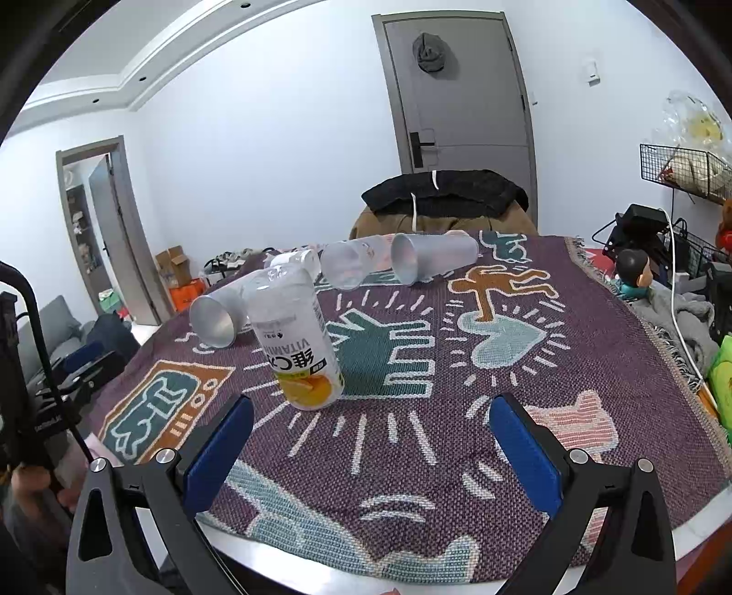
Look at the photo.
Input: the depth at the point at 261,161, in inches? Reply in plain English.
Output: The point at 261,161 is at a depth of 68.1 in.
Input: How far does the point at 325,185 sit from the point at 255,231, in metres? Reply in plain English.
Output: The vector from the point at 255,231 to the point at 325,185 has a length of 0.687 m.
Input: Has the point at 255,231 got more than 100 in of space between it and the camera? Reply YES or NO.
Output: NO
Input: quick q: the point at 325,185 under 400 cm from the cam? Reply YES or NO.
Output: YES
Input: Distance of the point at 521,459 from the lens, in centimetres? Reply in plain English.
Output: The point at 521,459 sits 7.6 cm from the camera.
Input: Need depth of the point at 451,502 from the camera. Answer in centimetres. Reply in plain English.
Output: The estimated depth of the point at 451,502 from the camera is 15.6 cm.
